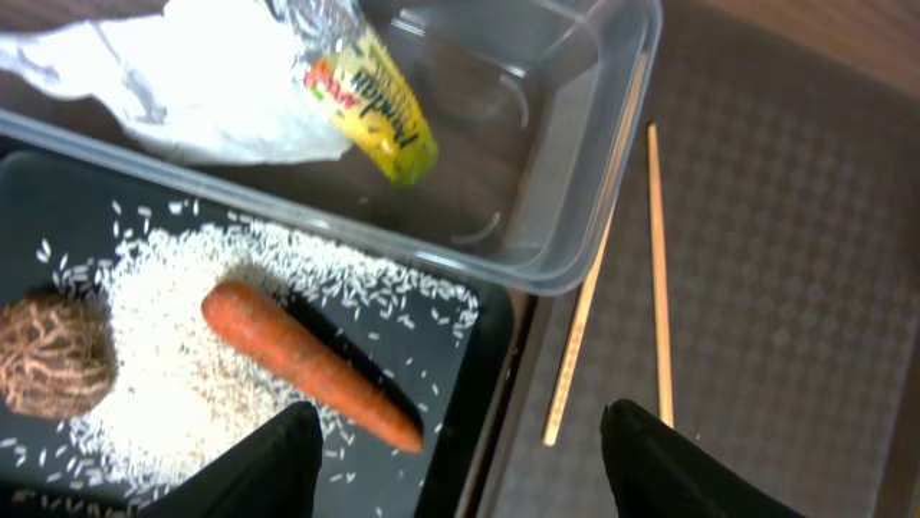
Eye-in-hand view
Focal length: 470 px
Left/right offset of the carrot at pixel column 245, row 317 with respect to the end effector? (Unit: millimetres)
I'd say 102 mm left.
Left/right offset of the black tray at pixel column 59, row 192 with respect to the end effector? (Unit: millimetres)
I'd say 198 mm left.
gripper pushed 60 mm where it points... still short of the black tray at pixel column 59, row 192? (Y/N)
Y.
In the direction the gripper is pointing, how far off is the carrot at pixel column 245, row 317? (Unit: millimetres)
That'd be 113 mm.
